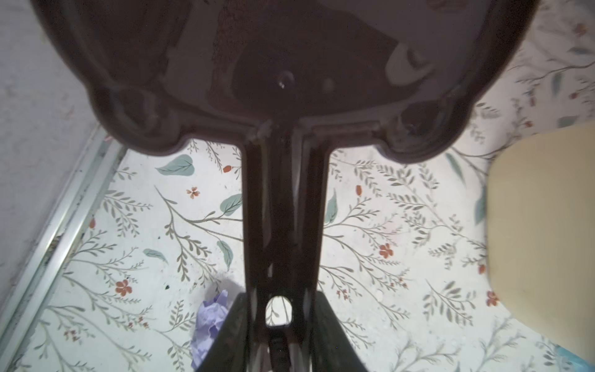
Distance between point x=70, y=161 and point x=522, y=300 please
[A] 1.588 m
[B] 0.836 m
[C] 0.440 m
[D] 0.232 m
[C] 0.440 m
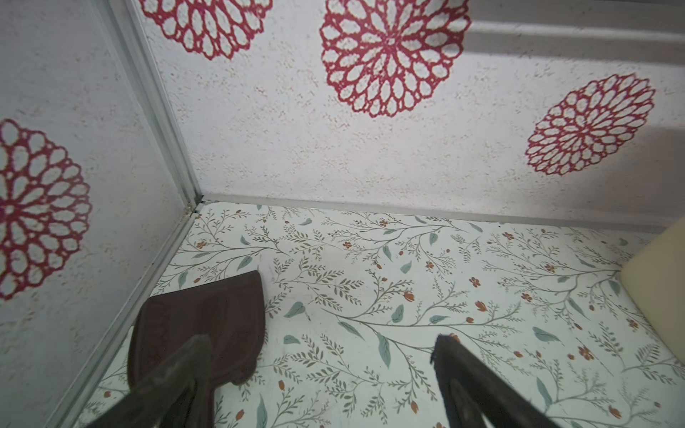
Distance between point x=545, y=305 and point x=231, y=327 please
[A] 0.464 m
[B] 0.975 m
[A] 0.464 m
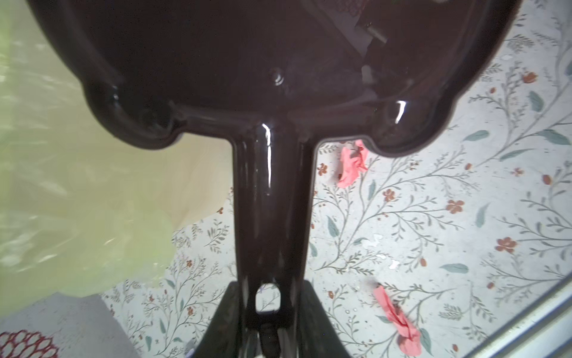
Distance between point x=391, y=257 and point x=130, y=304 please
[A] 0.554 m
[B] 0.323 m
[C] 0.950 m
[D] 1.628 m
[A] 0.554 m
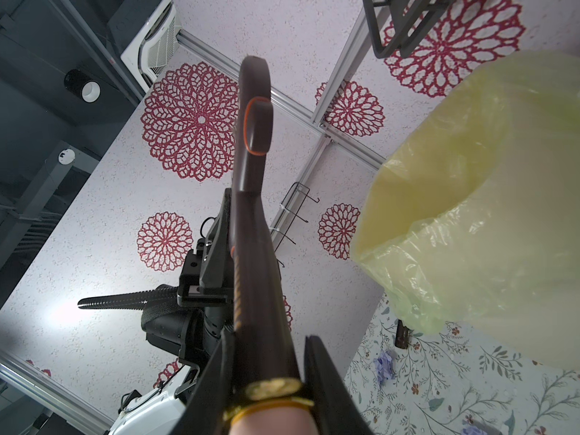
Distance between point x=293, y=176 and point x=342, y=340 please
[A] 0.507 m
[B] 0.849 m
[A] 0.507 m
